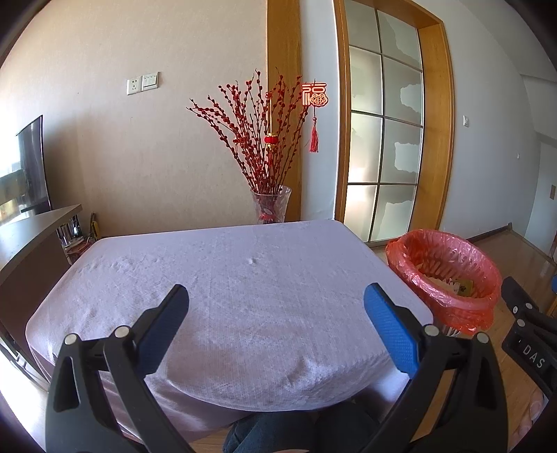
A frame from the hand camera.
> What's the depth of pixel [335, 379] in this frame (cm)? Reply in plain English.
The distance from the camera to pixel [335, 379] is 19.1 cm.
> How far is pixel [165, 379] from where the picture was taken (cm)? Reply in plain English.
Pixel [165, 379] is at a depth of 16.1 cm.
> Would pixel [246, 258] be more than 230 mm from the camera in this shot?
Yep
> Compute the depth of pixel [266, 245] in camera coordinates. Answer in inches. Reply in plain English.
Pixel [266, 245] has a depth from the camera of 17.5 in.
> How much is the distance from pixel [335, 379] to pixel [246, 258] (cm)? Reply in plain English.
From pixel [335, 379] to pixel [246, 258] it is 26.7 cm.
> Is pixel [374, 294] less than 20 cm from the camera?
Yep
